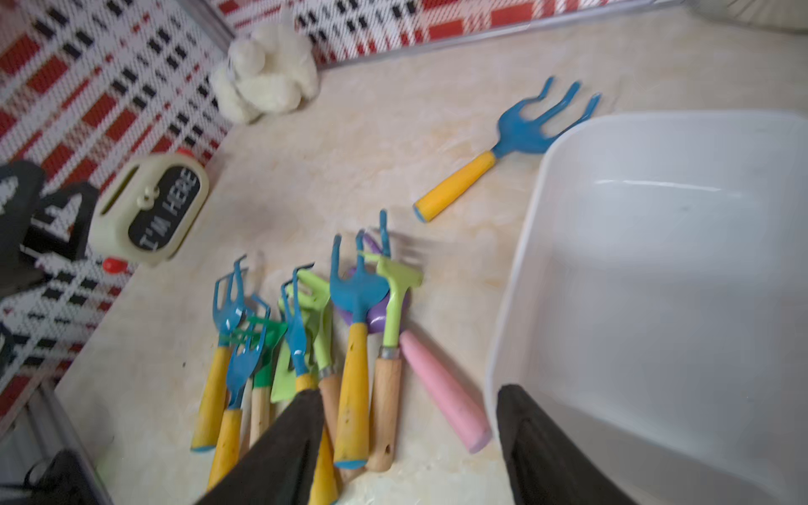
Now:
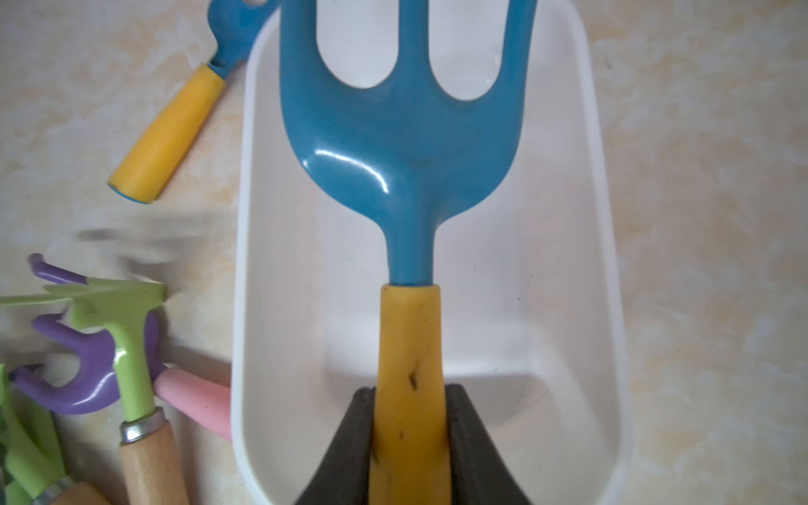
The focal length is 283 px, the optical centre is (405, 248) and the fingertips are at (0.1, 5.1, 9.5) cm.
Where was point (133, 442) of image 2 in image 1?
[385, 359]
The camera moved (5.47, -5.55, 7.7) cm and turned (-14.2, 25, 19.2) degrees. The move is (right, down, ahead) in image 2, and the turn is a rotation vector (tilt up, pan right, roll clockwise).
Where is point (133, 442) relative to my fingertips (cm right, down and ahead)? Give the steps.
Match in image 1: (385, 359)
Lens distortion: small
Without the rotation = (385, 359) rotated by (14.2, -25, -19.2) degrees = (286, 313)
Disparity in x = 286 - 133 = 153 px
Pixels from centre = 286 - 405 = -119 px
Depth = (focal length * move right - pixels from centre * move ahead) / disparity = (283 * 5.47 - (-119) * 7.7) / 153 = (1548.01 - (-916.3)) / 153 = 2464.31 / 153 = 16.1 cm
Right of the camera ~ -15.5 cm
Down from the camera ~ 10.3 cm
From the fingertips = (right, down, depth) - fingertips = (-15.5, 10.3, 16.1) - (0.1, 5.1, 9.5) = (-15.6, 5.2, 6.6) cm
Between the fingers? no
